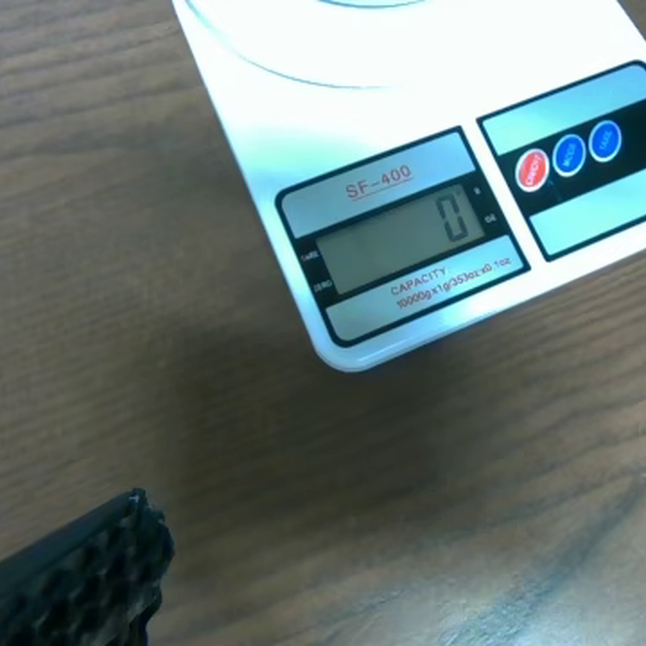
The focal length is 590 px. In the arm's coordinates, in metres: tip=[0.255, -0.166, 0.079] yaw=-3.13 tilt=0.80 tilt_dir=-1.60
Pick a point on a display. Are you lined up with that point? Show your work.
Display: at (370, 250)
Going straight down, the gripper lands at: (395, 532)
Error right in the picture ≈ -0.010 m
Error up in the picture ≈ 0.085 m
Picture right, in the arm's axes = (cos(yaw), sin(yaw)) = (cos(-3.13), sin(-3.13)) = (-1.000, -0.012)
Picture up, in the arm's axes = (-sin(yaw), cos(yaw)) = (0.012, -1.000)
Move = error right × picture right + error up × picture up = -0.010 × (-1.000, -0.012) + 0.085 × (0.012, -1.000) = (0.011, -0.085) m
New position = tip + move = (0.255, -0.166) + (0.011, -0.085) = (0.266, -0.251) m
Distance to move = √(0.011² + (-0.085)²) = 0.086 m
Lined up (within 0.02 m)? 0.086 ≥ 0.02, so no
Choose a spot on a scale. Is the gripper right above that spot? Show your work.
Scale: at (471, 151)
Going straight down, the gripper lands at: (395, 532)
Error right in the picture ≈ 0.022 m
Error up in the picture ≈ 0.121 m
Picture right, in the arm's axes = (cos(yaw), sin(yaw)) = (cos(-3.13), sin(-3.13)) = (-1.000, -0.012)
Picture up, in the arm's axes = (-sin(yaw), cos(yaw)) = (0.012, -1.000)
Move = error right × picture right + error up × picture up = 0.022 × (-1.000, -0.012) + 0.121 × (0.012, -1.000) = (-0.021, -0.121) m
New position = tip + move = (0.255, -0.166) + (-0.021, -0.121) = (0.234, -0.287) m
Distance to move = √((-0.021)² + (-0.121)²) = 0.123 m
Lined up (within 0.02 m)? 0.123 ≥ 0.02, so no
